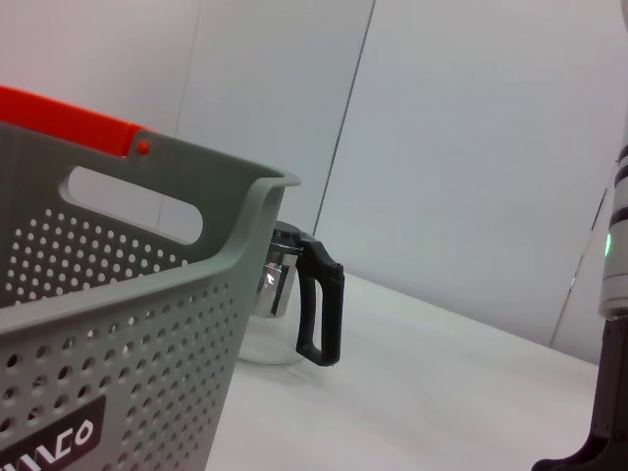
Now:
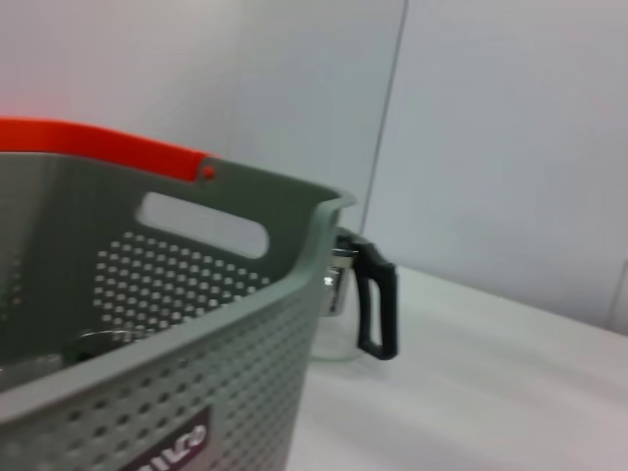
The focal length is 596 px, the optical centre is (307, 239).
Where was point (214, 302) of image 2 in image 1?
hidden
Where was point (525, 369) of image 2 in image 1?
[469, 384]
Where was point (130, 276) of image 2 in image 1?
[48, 259]
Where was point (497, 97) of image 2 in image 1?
[456, 110]
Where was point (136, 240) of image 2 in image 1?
[57, 219]
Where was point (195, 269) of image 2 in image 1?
[120, 254]
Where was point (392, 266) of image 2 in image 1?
[339, 267]
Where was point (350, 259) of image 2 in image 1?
[295, 257]
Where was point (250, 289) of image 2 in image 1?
hidden
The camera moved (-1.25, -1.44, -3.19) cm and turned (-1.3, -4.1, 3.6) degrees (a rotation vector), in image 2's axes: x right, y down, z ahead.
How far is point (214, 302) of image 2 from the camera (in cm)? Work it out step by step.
Same point in image 1: hidden, so can't triangulate
Depth ≈ 43.4 cm
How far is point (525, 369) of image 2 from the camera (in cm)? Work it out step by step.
Same point in image 1: (469, 384)
Lens distortion: small
Without the rotation = (469, 384) rotated by (1.3, 4.1, -3.6) degrees = (523, 361)
Shift in y = 361 - 369 = -8 px, too small to triangulate
Depth ≈ 65.3 cm
